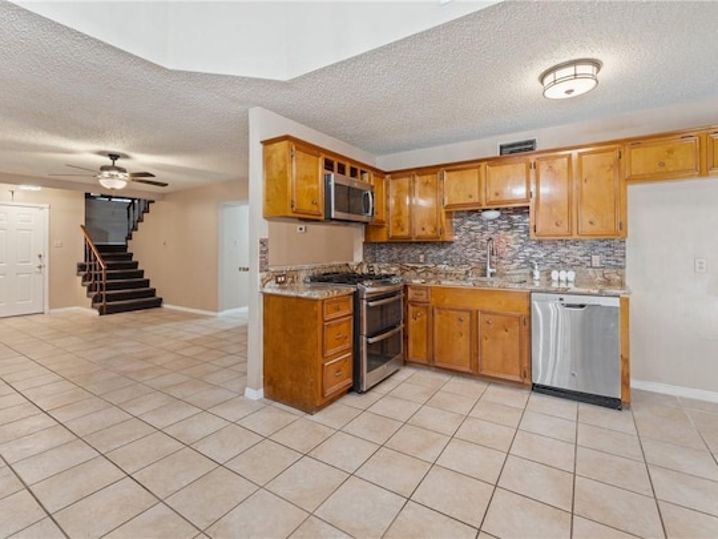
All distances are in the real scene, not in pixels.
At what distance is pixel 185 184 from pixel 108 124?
3.30 metres

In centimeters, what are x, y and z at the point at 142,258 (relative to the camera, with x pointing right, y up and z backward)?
(-499, 25, -822)

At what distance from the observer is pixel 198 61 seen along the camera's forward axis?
2.43 m

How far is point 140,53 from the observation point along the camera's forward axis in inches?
89.8

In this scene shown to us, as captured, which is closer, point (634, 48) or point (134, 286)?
point (634, 48)

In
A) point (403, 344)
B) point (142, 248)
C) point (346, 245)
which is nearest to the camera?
point (403, 344)

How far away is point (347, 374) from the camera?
299 cm

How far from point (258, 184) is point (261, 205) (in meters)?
0.18

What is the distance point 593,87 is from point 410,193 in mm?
1978

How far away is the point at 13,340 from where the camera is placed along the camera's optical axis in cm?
502

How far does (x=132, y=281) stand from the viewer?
7648mm

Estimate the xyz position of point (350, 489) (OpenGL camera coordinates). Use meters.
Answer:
(-0.04, -1.16, -1.85)

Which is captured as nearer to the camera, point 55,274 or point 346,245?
point 346,245

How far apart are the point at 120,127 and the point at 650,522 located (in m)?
5.04

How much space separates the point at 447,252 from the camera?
4.05 meters

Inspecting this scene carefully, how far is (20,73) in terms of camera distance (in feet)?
8.37

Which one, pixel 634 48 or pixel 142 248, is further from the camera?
pixel 142 248

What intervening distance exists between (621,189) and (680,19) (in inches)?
52.1

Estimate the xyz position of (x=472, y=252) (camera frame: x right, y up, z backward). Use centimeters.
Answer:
(128, 19, -388)

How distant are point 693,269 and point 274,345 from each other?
357 cm

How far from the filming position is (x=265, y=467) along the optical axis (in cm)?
205

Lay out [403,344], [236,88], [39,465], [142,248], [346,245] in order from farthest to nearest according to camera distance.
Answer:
[142,248] > [346,245] > [403,344] > [236,88] > [39,465]

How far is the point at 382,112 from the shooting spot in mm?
3174
